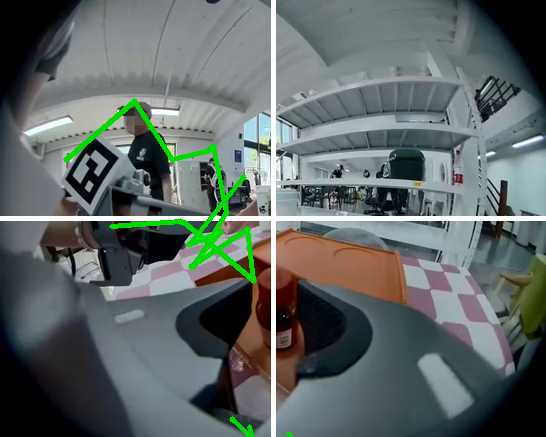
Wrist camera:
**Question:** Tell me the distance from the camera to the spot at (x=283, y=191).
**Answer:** I'd say 0.431 m.

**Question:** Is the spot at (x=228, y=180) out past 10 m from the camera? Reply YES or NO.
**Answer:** NO.

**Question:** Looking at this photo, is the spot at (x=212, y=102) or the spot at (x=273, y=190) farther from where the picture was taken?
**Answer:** I think the spot at (x=212, y=102).

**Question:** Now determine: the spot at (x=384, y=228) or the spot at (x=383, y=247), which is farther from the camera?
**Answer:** The spot at (x=384, y=228), it's more distant.

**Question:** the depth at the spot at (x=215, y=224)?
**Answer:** Its depth is about 0.168 m.

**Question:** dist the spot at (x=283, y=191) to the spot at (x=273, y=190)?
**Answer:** The distance is about 0.060 m.

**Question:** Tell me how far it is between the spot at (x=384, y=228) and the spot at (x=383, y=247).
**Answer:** 0.842 m

